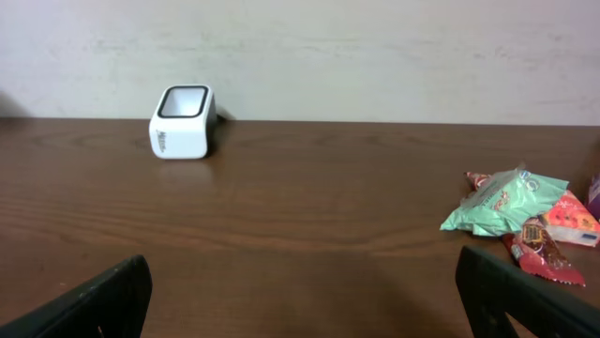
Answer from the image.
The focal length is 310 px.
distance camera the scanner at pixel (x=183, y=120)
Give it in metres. 0.458 m.
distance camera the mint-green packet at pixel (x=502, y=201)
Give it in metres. 0.320 m.
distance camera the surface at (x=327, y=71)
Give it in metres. 0.552 m.
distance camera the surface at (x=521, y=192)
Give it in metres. 0.325 m.
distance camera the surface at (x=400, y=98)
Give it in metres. 0.566 m.
